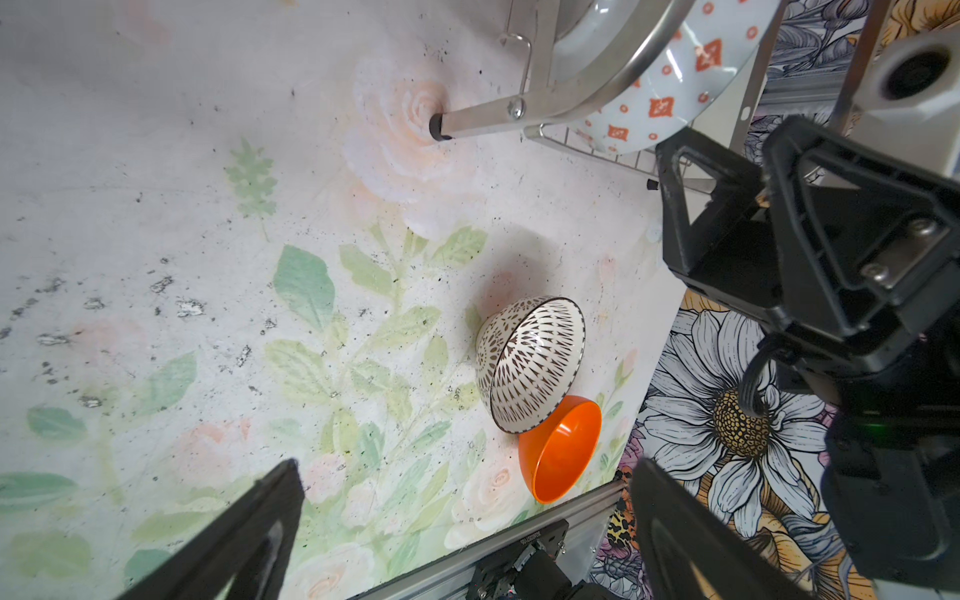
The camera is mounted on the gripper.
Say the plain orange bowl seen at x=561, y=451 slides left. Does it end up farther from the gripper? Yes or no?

No

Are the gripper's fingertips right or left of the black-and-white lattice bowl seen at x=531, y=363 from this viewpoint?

left

